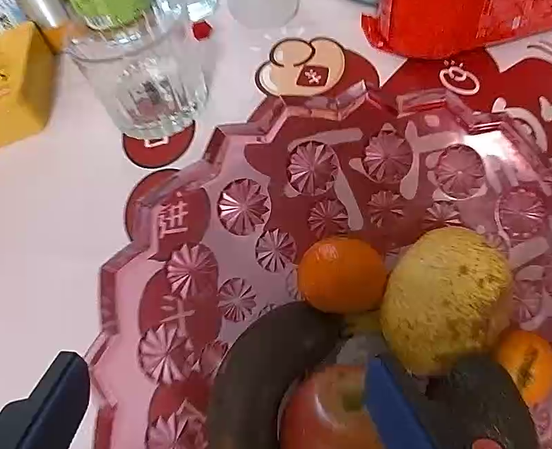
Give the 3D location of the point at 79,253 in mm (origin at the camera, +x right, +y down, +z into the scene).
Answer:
(-130, 19, 266)

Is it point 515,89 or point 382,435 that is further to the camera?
point 515,89

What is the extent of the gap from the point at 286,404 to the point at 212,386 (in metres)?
0.035

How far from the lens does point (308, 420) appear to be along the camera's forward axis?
0.161 m

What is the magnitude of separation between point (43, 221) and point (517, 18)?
0.415 m

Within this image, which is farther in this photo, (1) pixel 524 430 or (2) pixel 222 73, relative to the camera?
(2) pixel 222 73

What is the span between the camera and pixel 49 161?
0.986ft

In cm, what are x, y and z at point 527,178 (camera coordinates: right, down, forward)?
(14.0, -2.6, 21.1)

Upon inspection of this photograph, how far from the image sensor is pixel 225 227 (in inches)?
8.70

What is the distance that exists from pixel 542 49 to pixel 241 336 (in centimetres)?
37.3

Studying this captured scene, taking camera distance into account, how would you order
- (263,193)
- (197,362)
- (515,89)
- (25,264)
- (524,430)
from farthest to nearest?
(515,89)
(25,264)
(263,193)
(197,362)
(524,430)

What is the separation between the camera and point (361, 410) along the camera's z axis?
6.30 inches

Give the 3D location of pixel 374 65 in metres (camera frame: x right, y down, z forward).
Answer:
(0.080, -0.125, 0.323)

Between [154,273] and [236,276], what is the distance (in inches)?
1.81

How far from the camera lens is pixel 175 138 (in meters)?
0.302

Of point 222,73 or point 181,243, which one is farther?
point 222,73

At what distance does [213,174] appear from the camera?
0.212m

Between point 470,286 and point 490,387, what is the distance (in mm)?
45

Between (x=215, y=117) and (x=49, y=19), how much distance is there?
0.190m

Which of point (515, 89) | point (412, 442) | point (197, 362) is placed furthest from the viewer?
point (515, 89)

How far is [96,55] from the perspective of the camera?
0.230 metres

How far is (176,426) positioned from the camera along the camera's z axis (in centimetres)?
17.8

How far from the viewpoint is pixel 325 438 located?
15.4 centimetres
